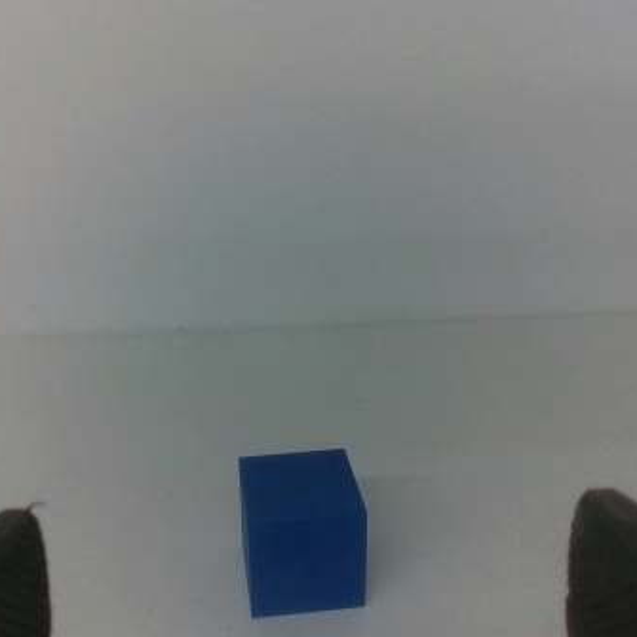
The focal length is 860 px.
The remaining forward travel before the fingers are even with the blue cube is 20 centimetres.
